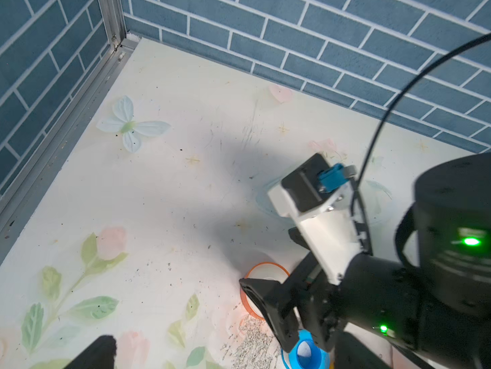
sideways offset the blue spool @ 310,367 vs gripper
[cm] right 11.2 cm
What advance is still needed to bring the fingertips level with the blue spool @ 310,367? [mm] 110 mm
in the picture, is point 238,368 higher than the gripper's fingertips no
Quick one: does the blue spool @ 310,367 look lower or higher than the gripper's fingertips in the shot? lower
